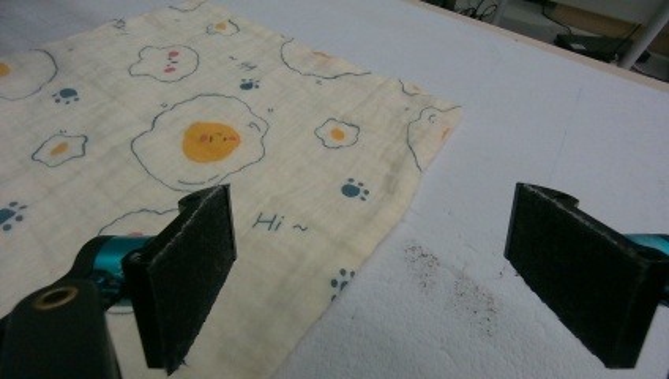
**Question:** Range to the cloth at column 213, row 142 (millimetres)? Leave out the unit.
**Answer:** 208

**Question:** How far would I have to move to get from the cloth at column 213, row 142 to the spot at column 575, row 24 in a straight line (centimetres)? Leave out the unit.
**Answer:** 252.7

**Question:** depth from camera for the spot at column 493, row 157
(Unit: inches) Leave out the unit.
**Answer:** 8.7

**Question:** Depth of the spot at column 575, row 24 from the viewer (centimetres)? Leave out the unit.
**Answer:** 201.1

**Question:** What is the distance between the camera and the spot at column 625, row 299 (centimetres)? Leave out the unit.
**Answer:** 6.2

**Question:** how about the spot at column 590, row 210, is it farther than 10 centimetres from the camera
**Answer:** Yes

